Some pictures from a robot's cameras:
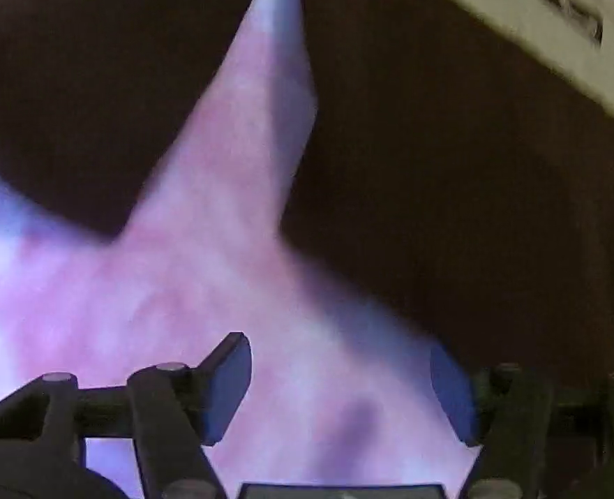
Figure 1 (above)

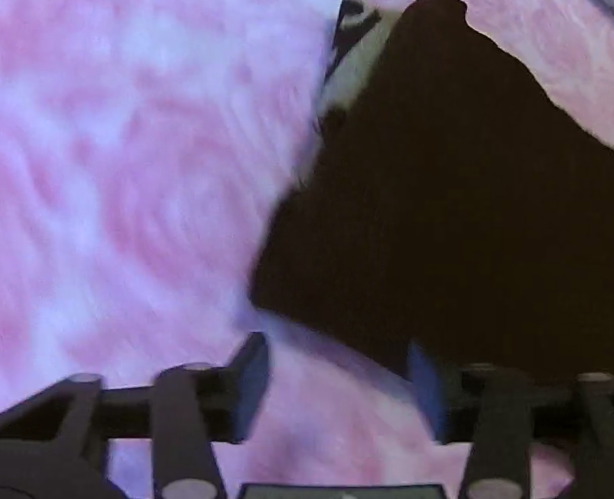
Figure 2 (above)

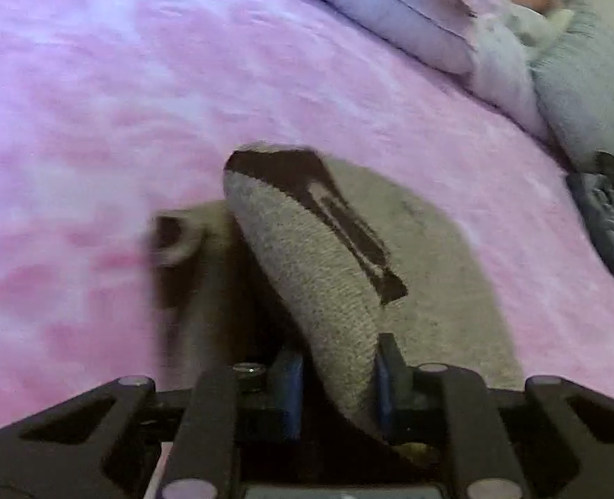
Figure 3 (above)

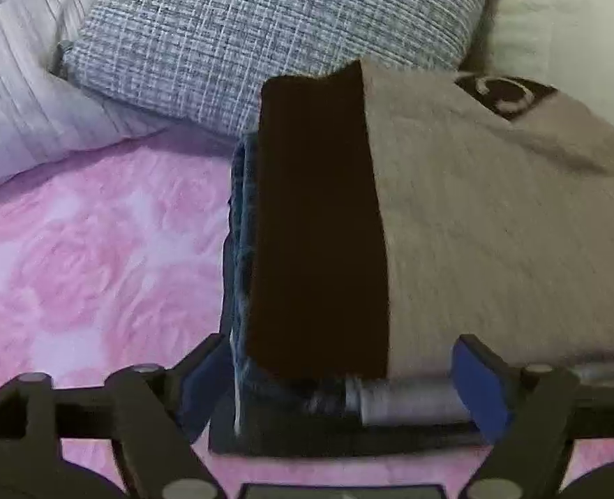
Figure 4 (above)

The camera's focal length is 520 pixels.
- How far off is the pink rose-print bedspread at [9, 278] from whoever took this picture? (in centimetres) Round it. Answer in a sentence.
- The pink rose-print bedspread at [9, 278] sits about 43 cm away.
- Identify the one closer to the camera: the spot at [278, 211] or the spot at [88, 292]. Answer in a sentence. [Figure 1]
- The spot at [88, 292] is the nearer one.
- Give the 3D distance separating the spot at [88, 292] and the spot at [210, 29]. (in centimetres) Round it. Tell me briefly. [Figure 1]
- Roughly 12 cm in a straight line.
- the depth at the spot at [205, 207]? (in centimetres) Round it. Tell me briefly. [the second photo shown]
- Close to 22 cm.
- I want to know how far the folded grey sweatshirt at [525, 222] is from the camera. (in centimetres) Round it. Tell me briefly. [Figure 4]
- About 26 cm from the camera.
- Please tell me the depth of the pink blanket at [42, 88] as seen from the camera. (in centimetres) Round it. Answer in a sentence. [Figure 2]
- The pink blanket at [42, 88] sits about 21 cm away.
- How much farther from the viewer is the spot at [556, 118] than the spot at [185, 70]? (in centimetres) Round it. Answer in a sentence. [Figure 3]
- That's about 54 cm.
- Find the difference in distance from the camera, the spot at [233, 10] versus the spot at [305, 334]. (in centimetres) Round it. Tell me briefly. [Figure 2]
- Roughly 5 cm farther from the camera.
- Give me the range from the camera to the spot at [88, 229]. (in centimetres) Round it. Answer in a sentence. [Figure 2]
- The spot at [88, 229] sits about 20 cm away.
